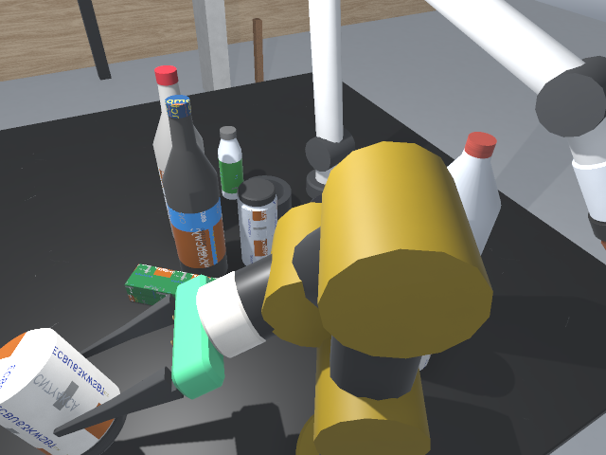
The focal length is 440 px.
(1) I'm trying to tell which is farther from the camera, the bottle at [192, 197] or the jar at [53, 394].
[A] the bottle [B] the jar
Solution: A
(2) Depth of point [284, 126] from the viewer?
[A] 1.121 m [B] 1.671 m [C] 0.504 m [D] 0.752 m
Solution: A
(3) Tell me the distance between the camera and point [556, 323].
[A] 0.680 m [B] 1.037 m
Solution: A
(4) what is distance of point [507, 59] to the camera
[A] 0.773 m [B] 1.220 m [C] 0.490 m [D] 1.924 m
Solution: C
